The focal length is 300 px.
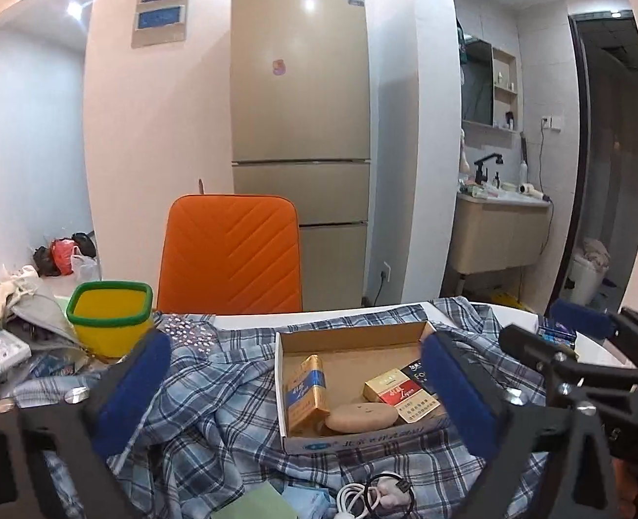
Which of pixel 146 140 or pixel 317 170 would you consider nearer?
pixel 317 170

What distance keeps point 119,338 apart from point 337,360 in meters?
0.316

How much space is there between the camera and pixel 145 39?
3.536 feet

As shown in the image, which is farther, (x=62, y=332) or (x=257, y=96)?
(x=257, y=96)

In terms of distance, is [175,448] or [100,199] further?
[100,199]

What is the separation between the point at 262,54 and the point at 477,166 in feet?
4.865

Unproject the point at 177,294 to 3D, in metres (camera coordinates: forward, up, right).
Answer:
(0.721, -0.094, -0.365)

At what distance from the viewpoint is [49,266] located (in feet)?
6.351

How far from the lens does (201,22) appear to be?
44.06 inches

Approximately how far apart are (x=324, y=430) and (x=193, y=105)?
1536mm

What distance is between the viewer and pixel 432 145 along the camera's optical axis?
1.190 metres

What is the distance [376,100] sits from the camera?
1488mm

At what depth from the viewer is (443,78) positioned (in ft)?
3.549

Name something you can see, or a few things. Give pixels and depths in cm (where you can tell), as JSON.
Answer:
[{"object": "blue plaid shirt", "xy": [207, 408], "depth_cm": 29.6}, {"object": "white cable", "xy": [358, 506]}, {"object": "open cardboard box", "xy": [344, 344], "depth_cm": 44.3}, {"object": "orange chair", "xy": [228, 256], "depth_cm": 70.6}]

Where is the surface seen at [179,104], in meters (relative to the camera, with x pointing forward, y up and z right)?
(1.276, 0.793, -0.706)

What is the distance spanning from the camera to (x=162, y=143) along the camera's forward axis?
52.48 inches

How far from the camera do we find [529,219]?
144.7cm

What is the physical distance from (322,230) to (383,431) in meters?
0.929
